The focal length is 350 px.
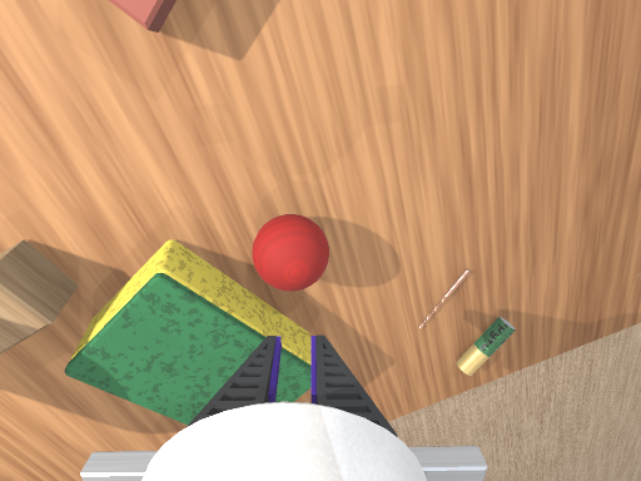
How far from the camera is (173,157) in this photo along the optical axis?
17.0 centimetres

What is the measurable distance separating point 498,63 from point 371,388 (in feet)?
0.77

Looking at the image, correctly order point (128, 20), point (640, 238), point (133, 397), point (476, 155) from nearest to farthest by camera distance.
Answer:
point (128, 20) < point (133, 397) < point (476, 155) < point (640, 238)

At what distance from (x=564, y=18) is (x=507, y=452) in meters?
2.49

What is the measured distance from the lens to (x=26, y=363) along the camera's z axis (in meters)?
0.21

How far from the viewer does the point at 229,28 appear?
0.15 metres

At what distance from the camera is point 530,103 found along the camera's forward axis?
19.5 cm

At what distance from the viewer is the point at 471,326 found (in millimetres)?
269

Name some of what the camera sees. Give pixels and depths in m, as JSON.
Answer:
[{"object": "ball", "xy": [291, 252], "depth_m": 0.165}, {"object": "battery", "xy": [485, 346], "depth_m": 0.266}, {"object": "sponge", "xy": [184, 337], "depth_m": 0.172}, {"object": "cube", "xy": [29, 293], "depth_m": 0.159}]

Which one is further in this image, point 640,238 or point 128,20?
point 640,238

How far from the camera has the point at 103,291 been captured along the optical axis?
0.20 m

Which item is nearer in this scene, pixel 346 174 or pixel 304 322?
pixel 346 174

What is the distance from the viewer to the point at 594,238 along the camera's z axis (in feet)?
0.83

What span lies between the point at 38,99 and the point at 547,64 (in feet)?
0.80

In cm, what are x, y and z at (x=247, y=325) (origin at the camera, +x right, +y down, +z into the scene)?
(-3.8, 4.4, 18.5)

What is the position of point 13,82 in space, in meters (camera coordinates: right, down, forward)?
(-0.125, -0.064, 0.144)

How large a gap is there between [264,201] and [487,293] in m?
0.17

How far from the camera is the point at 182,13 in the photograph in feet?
0.48
